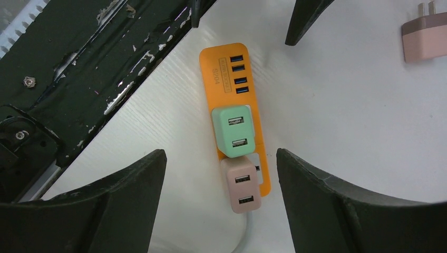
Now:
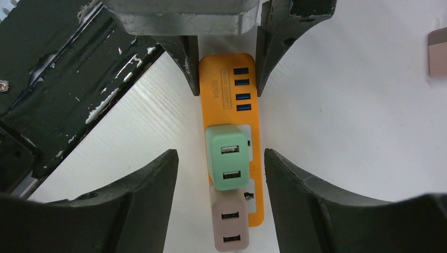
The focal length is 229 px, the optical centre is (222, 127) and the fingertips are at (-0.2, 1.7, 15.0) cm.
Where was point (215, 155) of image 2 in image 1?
[224, 126]
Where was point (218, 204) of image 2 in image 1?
[231, 170]
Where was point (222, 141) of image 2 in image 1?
[229, 114]
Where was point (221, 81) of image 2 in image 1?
[220, 69]
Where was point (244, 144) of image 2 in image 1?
[247, 117]
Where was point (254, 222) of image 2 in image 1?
[263, 192]
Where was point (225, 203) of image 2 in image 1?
[237, 169]
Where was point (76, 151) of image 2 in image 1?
[95, 140]
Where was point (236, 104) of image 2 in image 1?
[235, 87]
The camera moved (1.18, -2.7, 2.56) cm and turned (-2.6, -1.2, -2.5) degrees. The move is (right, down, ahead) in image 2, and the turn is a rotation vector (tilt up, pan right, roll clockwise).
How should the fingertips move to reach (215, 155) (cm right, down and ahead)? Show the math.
Match in image 1: (224, 126)
Lens distortion: small
Without the rotation = (224, 126) rotated by (2.6, 1.2, 2.5) degrees = (229, 116)
Parallax in y = 116 − 155 = -39 px
Pixels from centre = 116 − 127 = -11 px
Depth = (focal length × move down − pixels from centre × move ahead) ÷ parallax = (229 × (-2.7) − (-11) × 2.56) ÷ (-39) = (-618.3 − (-28.16)) ÷ (-39) = -590.14 ÷ (-39) = 15.1 cm
Right of the camera = (x − centre x) × depth ÷ focal length = (215 − 222) × 15.1 ÷ 229 = -0.5 cm
Down from the camera = (y − centre y) × depth ÷ focal length = (155 − 127) × 15.1 ÷ 229 = 1.8 cm
Offset = (right, down, depth) − fingertips = (-0.5, 1.8, 15.1) − (-0.2, 1.7, 15.0) = (-0.3, 0.1, 0.1) cm
Between the fingers? yes
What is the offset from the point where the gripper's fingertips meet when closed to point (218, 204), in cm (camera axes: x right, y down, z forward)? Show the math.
Match in image 1: (231, 170)
Lens distortion: small
Without the rotation = (231, 170) rotated by (2.6, 1.2, 2.5) degrees = (234, 160)
Parallax in y = 160 − 204 = -44 px
Pixels from centre = 160 − 127 = 33 px
Depth = (focal length × move down − pixels from centre × move ahead) ÷ parallax = (229 × (-2.7) − 33 × 2.56) ÷ (-44) = (-618.3 − 84.48) ÷ (-44) = -702.78 ÷ (-44) = 16.0 cm
Right of the camera = (x − centre x) × depth ÷ focal length = (218 − 222) × 16.0 ÷ 229 = -0.3 cm
Down from the camera = (y − centre y) × depth ÷ focal length = (204 − 127) × 16.0 ÷ 229 = 5.4 cm
Offset = (right, down, depth) − fingertips = (-0.3, 5.4, 16.0) − (-0.2, 1.7, 15.0) = (-0.1, 3.7, 1.0) cm
Between the fingers? no
